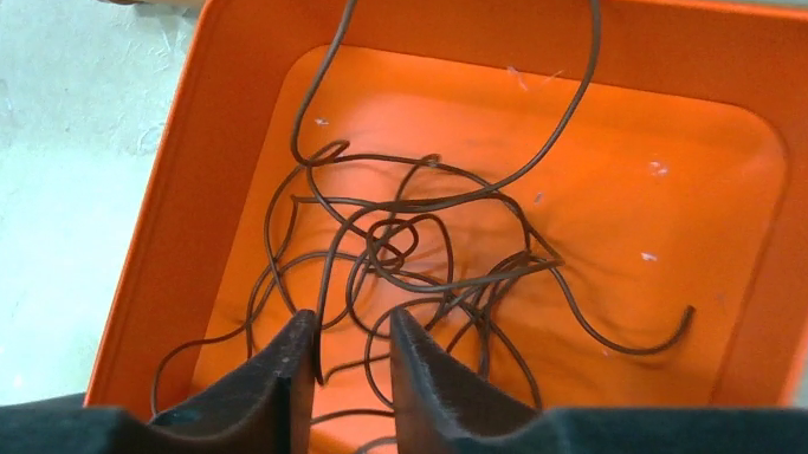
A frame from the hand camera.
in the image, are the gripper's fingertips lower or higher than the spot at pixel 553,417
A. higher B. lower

A. higher

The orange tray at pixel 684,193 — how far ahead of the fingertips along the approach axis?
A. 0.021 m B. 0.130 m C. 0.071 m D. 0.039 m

D. 0.039 m

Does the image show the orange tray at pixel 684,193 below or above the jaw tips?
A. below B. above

B. above

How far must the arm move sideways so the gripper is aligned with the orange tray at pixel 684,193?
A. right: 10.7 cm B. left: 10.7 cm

A. right: 10.7 cm

